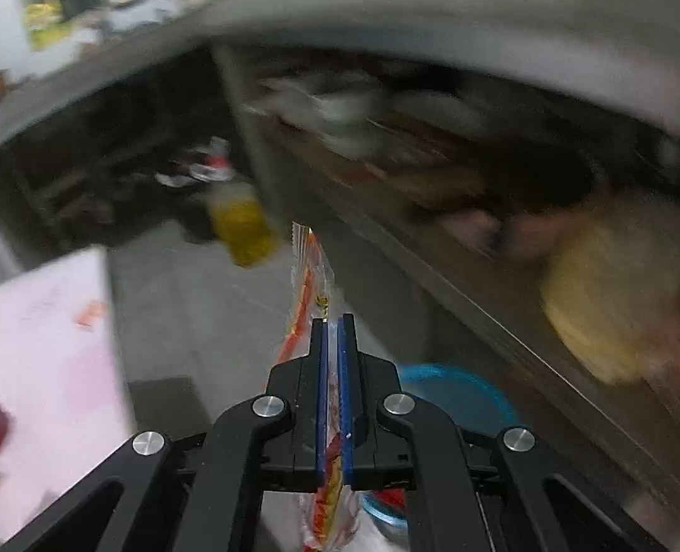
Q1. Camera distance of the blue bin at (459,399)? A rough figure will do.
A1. ~0.59 metres

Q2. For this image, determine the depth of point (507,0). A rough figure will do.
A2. ~0.13 metres

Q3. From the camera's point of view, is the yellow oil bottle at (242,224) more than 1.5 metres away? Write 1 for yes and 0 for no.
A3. 0

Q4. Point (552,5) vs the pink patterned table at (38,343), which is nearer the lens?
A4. Point (552,5)

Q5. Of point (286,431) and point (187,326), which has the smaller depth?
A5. Point (286,431)

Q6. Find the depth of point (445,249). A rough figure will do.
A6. ~0.54 metres

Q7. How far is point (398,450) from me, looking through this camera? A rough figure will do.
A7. ~0.07 metres

